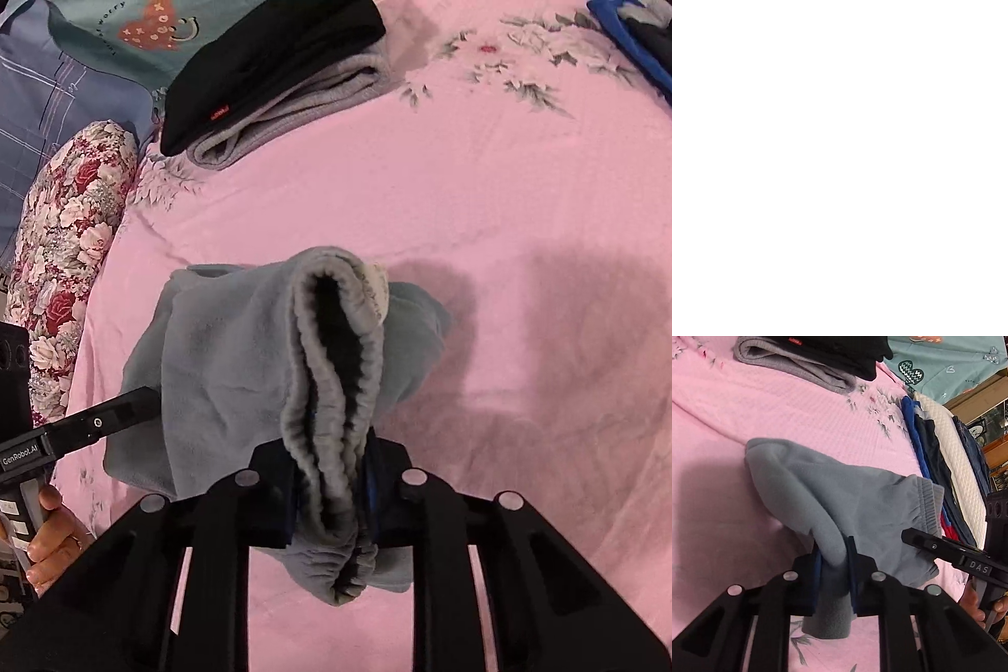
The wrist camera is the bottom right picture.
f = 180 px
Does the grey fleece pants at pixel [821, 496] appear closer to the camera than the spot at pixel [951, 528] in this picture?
Yes.

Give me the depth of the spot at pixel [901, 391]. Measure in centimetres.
I'd estimate 57.1 cm.

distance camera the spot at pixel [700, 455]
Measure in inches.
It's roughly 5.3 in from the lens.

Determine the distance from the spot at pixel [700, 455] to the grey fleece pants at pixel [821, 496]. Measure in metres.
Around 0.127 m, point to point.

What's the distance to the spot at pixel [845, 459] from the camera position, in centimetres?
I'd say 26.9 cm.

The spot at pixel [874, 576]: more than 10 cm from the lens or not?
No.

